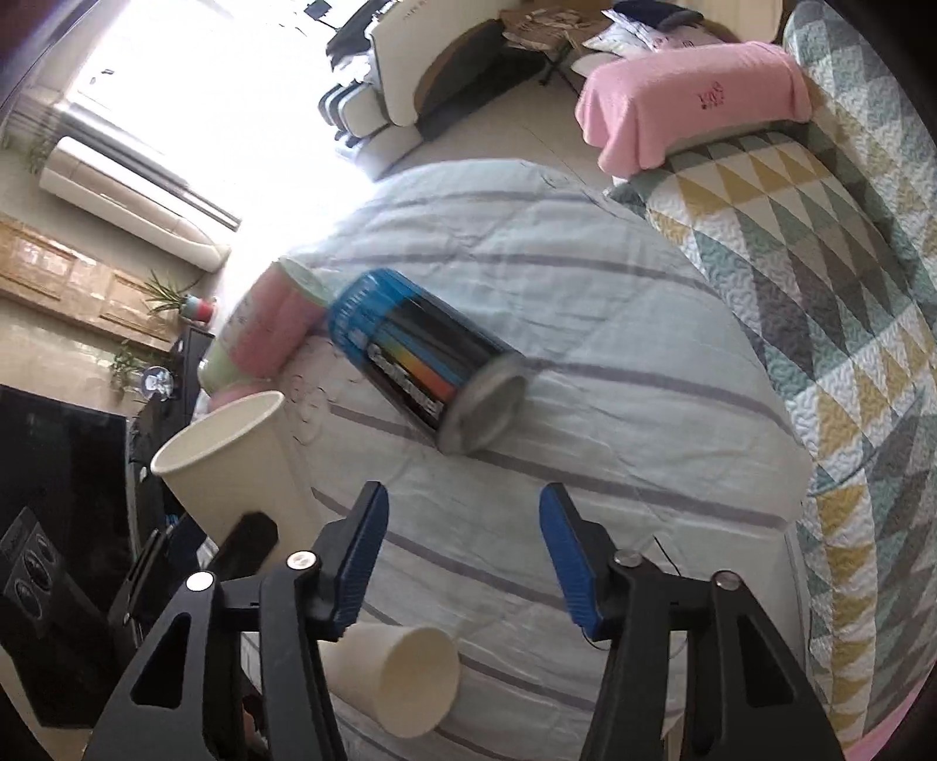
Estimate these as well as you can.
> Could you tell me whether the blue-black CoolTowel can at column 457, row 379 would fit into a gap 0.03 meters wide? Reply YES or NO.
NO
> I'm trying to tell which is farther from the camera, the pink towel at column 649, row 117 or the blue-black CoolTowel can at column 457, row 379.
pink towel
> Estimate the distance between the camera and the white paper cup at column 398, row 675. Use meters. Roughly is fine. Leave out the unit.
0.15
